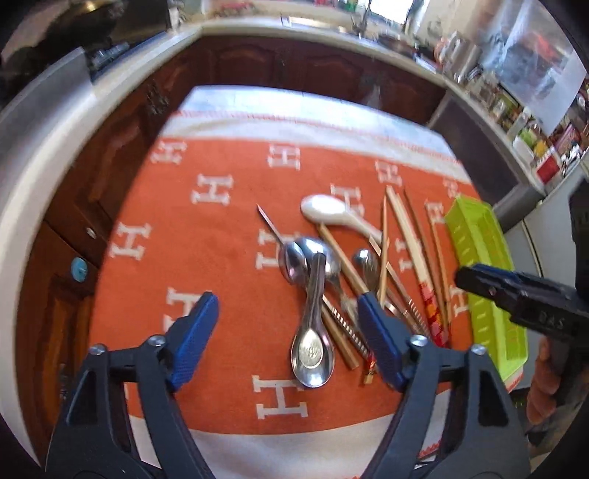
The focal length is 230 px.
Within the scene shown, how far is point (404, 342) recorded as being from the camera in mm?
74

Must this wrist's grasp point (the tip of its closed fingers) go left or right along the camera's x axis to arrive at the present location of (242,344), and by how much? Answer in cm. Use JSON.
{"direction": "left", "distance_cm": 4.3}

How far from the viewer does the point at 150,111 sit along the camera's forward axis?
1.372 ft

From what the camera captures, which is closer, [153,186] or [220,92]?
[153,186]

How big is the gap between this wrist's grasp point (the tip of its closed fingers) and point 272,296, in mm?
95

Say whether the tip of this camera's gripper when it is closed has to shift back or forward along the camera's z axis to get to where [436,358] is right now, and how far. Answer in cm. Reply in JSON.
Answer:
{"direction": "back", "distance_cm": 7.1}

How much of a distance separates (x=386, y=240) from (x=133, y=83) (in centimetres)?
51.8

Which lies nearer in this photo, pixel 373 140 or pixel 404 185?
pixel 404 185

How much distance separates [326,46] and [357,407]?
3.315 ft

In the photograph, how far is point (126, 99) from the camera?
11.74 inches

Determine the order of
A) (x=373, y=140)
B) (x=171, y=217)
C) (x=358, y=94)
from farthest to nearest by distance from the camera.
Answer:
(x=358, y=94)
(x=373, y=140)
(x=171, y=217)

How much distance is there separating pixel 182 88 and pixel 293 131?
520mm

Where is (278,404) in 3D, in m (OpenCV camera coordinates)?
(-0.009, 0.159, 0.164)

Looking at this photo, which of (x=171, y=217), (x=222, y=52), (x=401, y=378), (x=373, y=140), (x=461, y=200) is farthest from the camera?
(x=222, y=52)

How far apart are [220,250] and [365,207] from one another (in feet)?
0.647

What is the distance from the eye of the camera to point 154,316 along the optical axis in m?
0.187

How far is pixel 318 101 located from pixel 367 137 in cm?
15.2

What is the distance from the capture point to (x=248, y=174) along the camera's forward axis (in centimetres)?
29.6

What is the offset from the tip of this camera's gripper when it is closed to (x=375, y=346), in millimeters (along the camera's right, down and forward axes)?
(38, 16, -45)

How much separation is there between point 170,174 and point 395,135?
452 millimetres

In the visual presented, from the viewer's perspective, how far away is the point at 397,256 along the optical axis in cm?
26.7

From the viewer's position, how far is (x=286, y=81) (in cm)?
78.2

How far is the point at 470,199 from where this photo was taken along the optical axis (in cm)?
29.6

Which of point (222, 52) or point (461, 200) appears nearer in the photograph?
point (461, 200)

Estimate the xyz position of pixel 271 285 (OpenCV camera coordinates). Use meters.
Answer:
(-0.018, 0.054, 0.226)

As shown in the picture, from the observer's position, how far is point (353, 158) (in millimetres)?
349

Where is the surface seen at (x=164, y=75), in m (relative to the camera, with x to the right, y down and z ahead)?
(-0.330, -0.414, 0.427)
